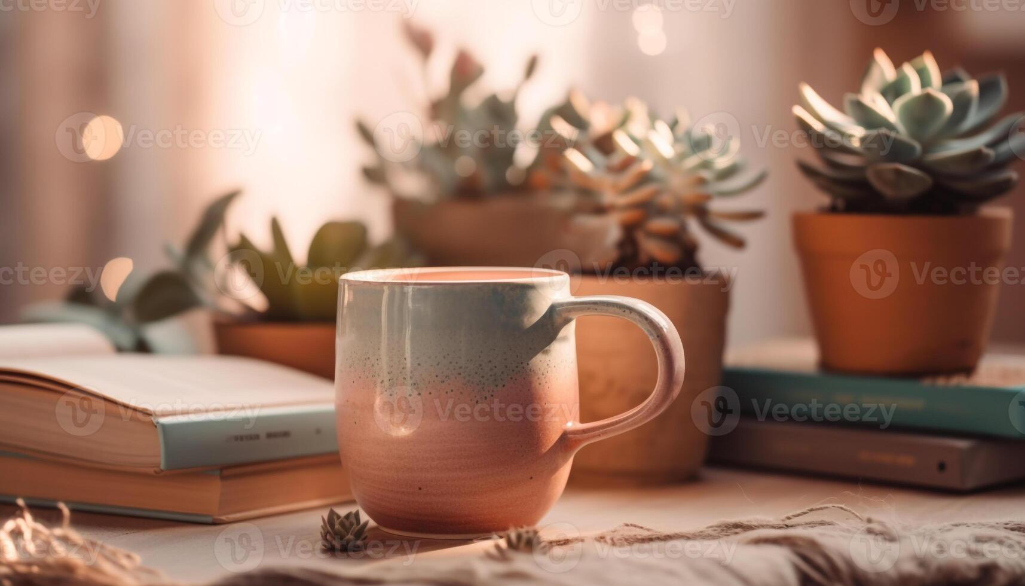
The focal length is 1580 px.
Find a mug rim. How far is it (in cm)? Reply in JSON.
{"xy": [427, 281], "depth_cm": 56.4}
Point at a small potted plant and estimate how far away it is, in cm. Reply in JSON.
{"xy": [649, 271], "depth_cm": 68.8}
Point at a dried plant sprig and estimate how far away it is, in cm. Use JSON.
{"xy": [517, 543], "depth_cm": 54.7}
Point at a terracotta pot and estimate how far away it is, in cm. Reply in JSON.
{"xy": [504, 232], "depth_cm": 78.7}
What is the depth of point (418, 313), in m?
0.561
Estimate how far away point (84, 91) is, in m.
0.767
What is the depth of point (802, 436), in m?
0.692
